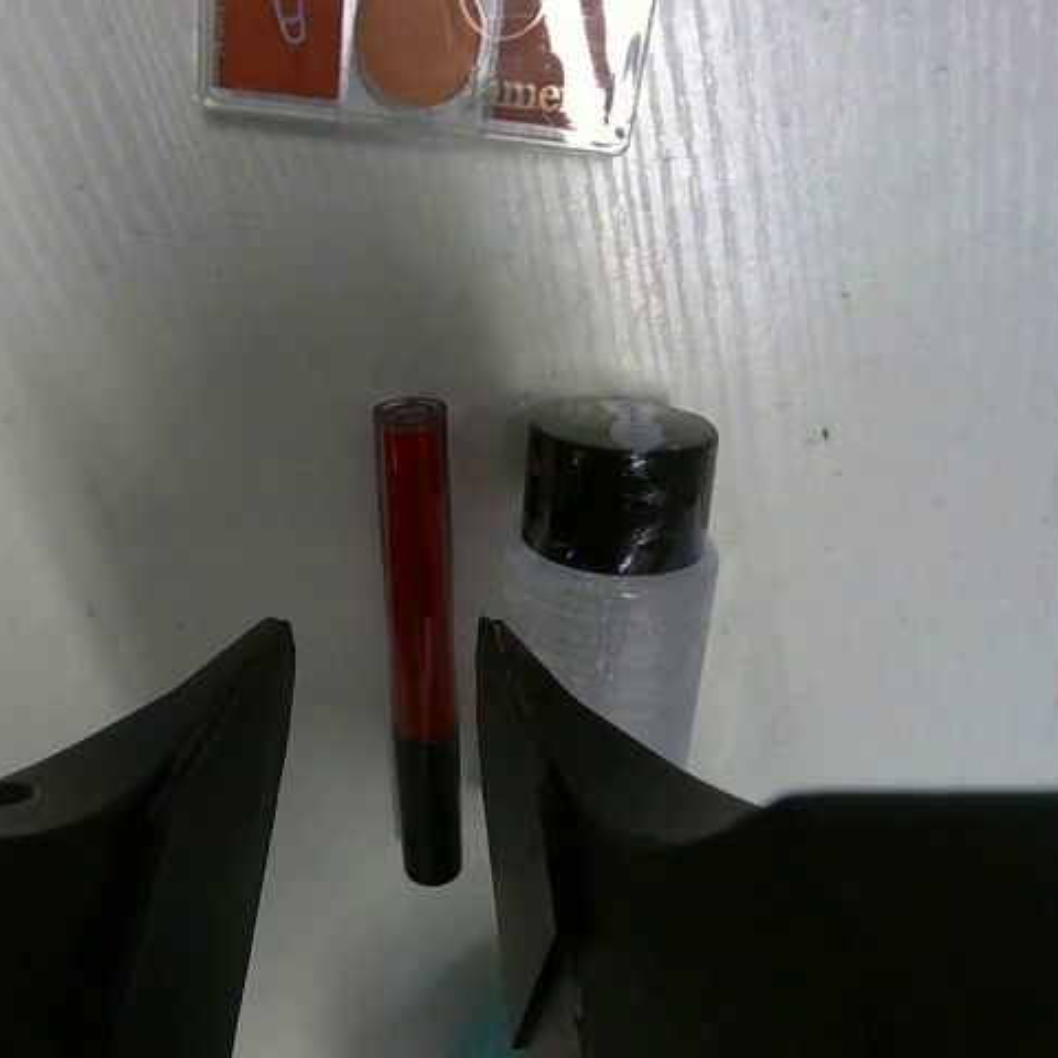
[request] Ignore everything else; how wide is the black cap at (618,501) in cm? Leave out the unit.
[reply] 2.8
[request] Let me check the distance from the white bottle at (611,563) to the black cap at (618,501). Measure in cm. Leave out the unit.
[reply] 1.0
